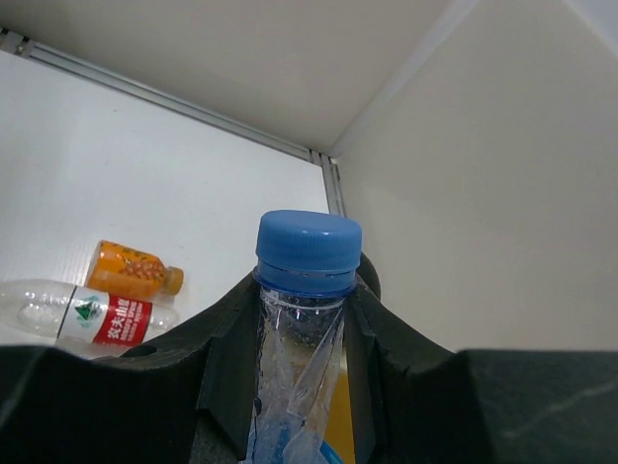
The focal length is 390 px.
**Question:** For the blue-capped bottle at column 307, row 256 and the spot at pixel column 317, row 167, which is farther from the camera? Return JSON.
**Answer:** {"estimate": "spot at pixel column 317, row 167"}

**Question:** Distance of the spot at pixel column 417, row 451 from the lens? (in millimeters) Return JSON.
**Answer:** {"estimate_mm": 28}

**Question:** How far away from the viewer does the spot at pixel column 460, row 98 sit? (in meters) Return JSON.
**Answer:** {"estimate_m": 0.696}

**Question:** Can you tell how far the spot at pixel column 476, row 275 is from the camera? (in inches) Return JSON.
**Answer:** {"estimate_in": 22.7}

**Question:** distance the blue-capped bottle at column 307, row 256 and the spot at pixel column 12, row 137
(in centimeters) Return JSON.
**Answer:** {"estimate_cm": 65.1}

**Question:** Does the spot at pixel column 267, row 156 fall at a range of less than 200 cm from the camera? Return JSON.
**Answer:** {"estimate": true}

